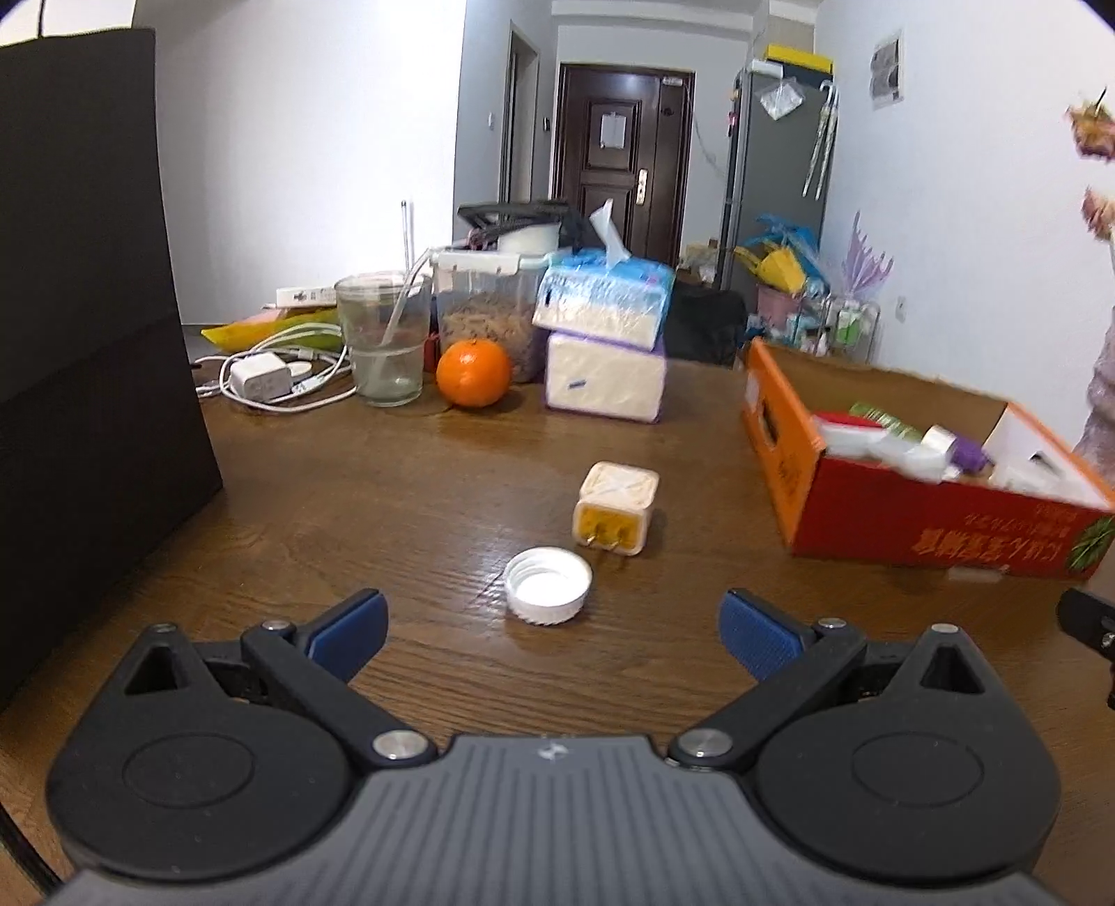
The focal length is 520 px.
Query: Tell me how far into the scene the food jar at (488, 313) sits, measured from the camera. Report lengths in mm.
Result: It's about 464 mm away.
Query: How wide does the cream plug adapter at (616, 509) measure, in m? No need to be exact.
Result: I'd estimate 0.04 m.
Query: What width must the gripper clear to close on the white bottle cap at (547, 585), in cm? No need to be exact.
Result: Roughly 4 cm.
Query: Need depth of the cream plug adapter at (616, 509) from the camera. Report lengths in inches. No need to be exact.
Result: It's 11 in away.
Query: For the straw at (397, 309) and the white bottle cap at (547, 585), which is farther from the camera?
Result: Farther: the straw
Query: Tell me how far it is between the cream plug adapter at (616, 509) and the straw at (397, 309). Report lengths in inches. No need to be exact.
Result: approx 10 in
